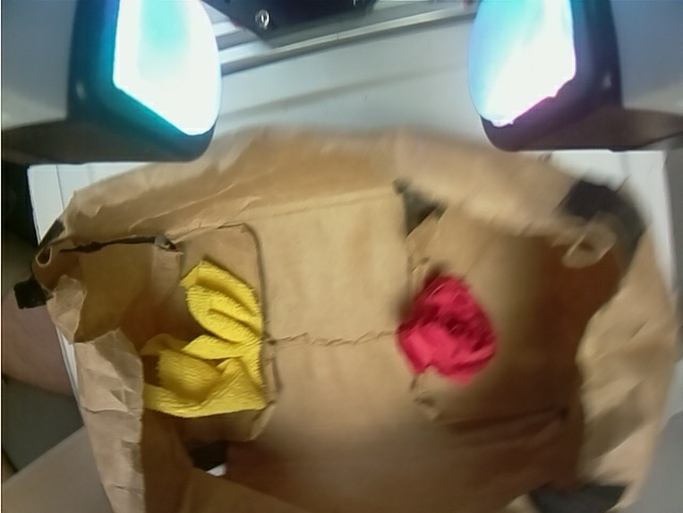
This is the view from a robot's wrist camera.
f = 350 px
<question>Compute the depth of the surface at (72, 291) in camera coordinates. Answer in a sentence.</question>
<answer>The camera is 13.5 cm from the surface at (72, 291).</answer>
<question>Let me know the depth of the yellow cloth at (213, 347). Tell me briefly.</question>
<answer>20.8 cm.</answer>
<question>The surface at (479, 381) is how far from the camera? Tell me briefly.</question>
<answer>Somewhere near 23.0 cm.</answer>
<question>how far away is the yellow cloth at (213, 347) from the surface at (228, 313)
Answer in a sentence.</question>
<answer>They're about 2.2 cm apart.</answer>
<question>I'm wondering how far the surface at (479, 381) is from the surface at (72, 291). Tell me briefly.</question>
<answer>Somewhere around 22.9 cm.</answer>
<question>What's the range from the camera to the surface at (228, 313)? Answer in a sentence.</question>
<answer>Its depth is about 21.6 cm.</answer>
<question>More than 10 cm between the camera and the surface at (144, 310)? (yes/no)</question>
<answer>Yes</answer>
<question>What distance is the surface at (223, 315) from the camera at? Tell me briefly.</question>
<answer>Roughly 21.5 cm.</answer>
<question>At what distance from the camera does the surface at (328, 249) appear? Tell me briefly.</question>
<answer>Looks like 23.4 cm.</answer>
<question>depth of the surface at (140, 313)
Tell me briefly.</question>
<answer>Looks like 21.3 cm.</answer>
